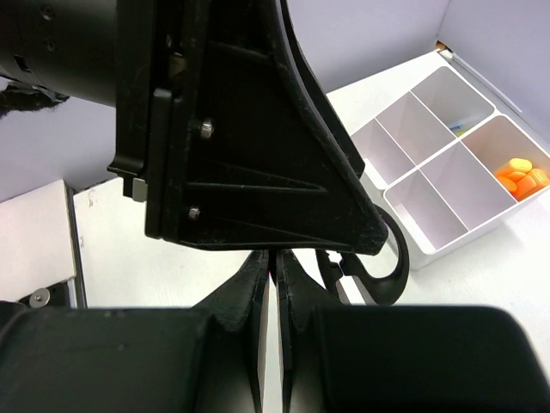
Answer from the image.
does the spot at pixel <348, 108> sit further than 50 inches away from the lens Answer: nope
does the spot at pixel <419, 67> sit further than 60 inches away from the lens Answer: nope
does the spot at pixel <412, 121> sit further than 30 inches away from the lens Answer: nope
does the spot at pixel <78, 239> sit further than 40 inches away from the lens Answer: nope
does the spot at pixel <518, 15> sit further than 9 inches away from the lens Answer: yep
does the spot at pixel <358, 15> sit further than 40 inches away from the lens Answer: nope
